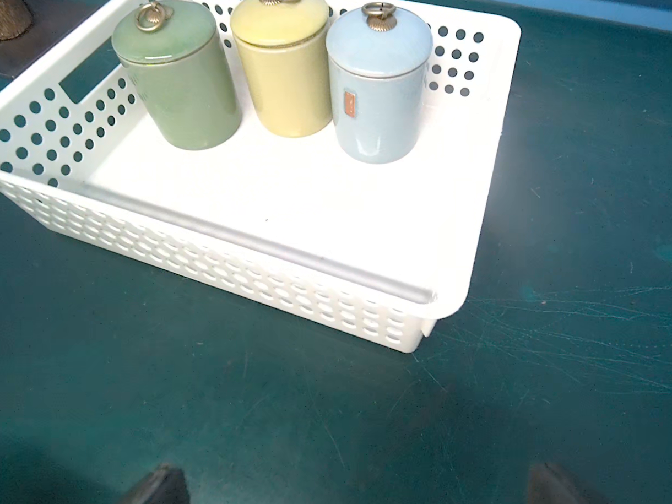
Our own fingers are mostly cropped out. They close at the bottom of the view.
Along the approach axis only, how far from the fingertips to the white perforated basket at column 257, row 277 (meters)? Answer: about 0.151m
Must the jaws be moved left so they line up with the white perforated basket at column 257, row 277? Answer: yes
